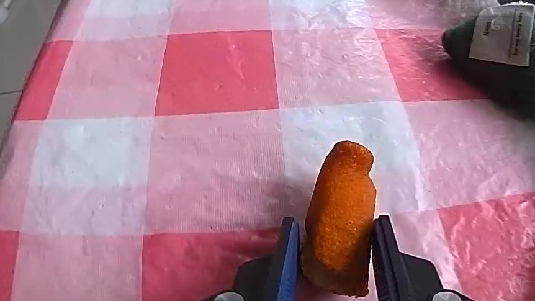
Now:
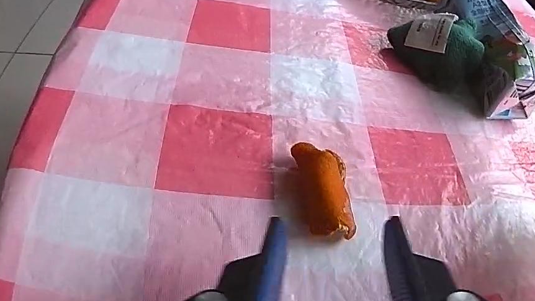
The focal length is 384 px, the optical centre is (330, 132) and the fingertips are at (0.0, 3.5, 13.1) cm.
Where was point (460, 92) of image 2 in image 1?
out of view
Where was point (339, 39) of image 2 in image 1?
[376, 60]
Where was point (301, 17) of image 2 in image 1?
[317, 35]
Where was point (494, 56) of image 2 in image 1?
out of view
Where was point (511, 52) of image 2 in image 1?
out of view
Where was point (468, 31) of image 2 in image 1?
out of view
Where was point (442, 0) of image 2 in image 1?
out of view
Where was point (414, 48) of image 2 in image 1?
[484, 61]
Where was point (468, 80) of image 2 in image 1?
out of view
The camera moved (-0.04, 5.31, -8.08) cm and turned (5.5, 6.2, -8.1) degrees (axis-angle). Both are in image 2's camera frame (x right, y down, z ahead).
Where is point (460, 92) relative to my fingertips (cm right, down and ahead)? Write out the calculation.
Match in image 1: out of view, so can't triangulate
Estimated depth ≈ 27.8 cm
Right of the camera ≈ 9.9 cm
Down from the camera ≈ -3.0 cm
From the fingertips = (right, down, depth) − fingertips = (9.9, -3.0, 27.8) − (0.0, 3.5, 13.1) = (9.9, -6.5, 14.7) cm
Is that point where the fingertips would close? no
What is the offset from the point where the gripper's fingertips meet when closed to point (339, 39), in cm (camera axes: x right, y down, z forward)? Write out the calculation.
Match in image 1: (376, 60)
Lens distortion: small
With the camera's turn undone = (376, 60) rotated by (-5.5, -6.2, 8.1) degrees = (341, 102)
Parallax in y = 102 − 39 = 63 px
Pixels from centre = 102 − 132 = -30 px
Depth = (focal length × move down − pixels from centre × move ahead) / parallax = (384 × 5.31 − (-30) × (-8.08)) / 63 = (2039.04 − 242.4) / 63 = 1796.64 / 63 = 28.5 cm
Right of the camera ≈ 0.7 cm
Down from the camera ≈ -7.1 cm
From the fingertips = (right, down, depth) − fingertips = (0.7, -7.1, 28.5) − (0.0, 3.5, 13.1) = (0.7, -10.6, 15.4) cm
Is that point where the fingertips would close? no
